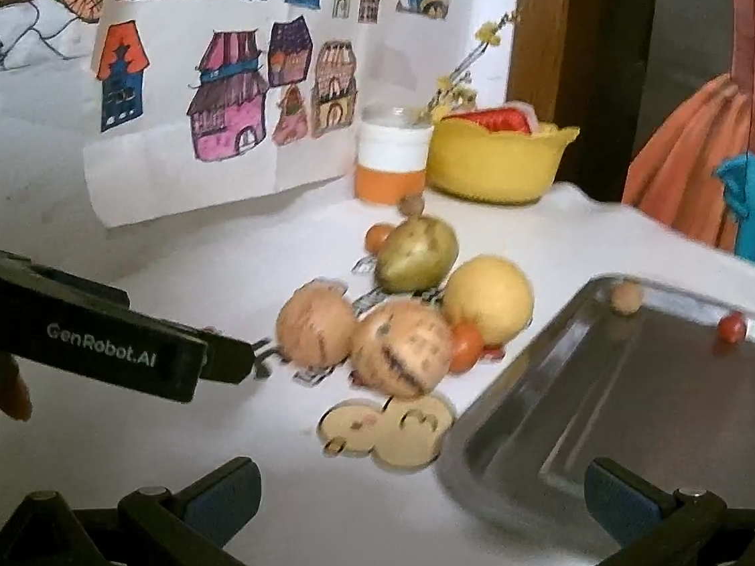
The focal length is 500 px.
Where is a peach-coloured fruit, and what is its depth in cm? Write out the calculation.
Position in the image: (317, 327)
Edges: (305, 366), (327, 283)
Size in the image = √((327 - 305)² + (366 - 283)²) = 86 px
Physical size ≈ 4.8 cm
Distance = focal length × physical size / size in the image = 500 × 4.8 / 86 = 27.9 cm
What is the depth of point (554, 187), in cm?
67.2
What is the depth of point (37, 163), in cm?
24.7
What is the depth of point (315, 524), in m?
0.186
